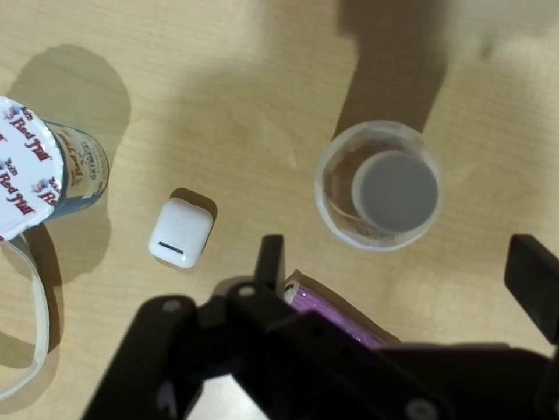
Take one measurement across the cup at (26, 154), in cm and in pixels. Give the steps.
Physical size ≈ 8.1 cm
Edge pixels: (26, 107), (26, 228)
Apparent size = 228 − 107 = 121 px
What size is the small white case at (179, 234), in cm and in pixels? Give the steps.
Physical size ≈ 5.1 cm
Edge pixels: (168, 262), (192, 204)
Apparent size = √((192 − 168)² + (262 − 204)²) = 63 px
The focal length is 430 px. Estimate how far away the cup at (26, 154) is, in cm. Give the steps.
Distance = focal length × physical size / apparent size = 430 × 8.1 / 121 = 28.8 cm
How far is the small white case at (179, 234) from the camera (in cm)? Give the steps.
Distance = focal length × physical size / apparent size = 430 × 5.1 / 63 = 34.8 cm
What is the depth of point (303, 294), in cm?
36.1
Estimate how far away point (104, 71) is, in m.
0.363
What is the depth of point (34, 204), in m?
0.288
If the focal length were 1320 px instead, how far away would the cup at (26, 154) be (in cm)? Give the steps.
Distance = focal length × physical size / apparent size = 1320 × 8.1 / 121 = 88.4 cm
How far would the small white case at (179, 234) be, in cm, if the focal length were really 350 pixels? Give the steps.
Distance = focal length × physical size / apparent size = 350 × 5.1 / 63 = 28.3 cm
